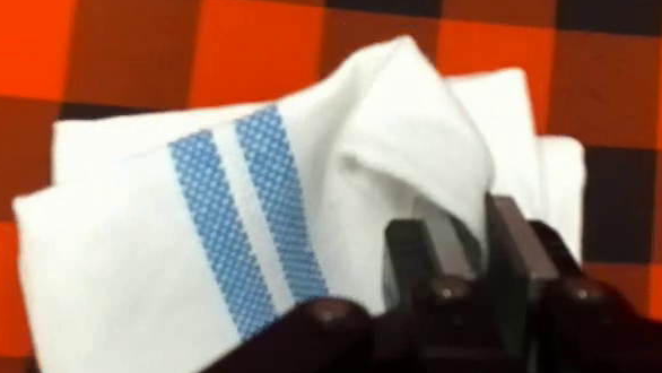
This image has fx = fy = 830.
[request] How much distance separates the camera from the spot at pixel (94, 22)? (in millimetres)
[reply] Close to 263 millimetres.
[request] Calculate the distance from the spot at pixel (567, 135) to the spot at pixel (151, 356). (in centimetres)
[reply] They're about 15.5 centimetres apart.
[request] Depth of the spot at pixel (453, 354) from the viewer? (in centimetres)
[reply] About 10.8 centimetres.
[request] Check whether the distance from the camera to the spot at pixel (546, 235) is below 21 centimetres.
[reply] yep
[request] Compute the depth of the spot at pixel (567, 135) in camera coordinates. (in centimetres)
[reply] 28.4 centimetres from the camera.
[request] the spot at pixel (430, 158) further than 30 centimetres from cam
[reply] nope
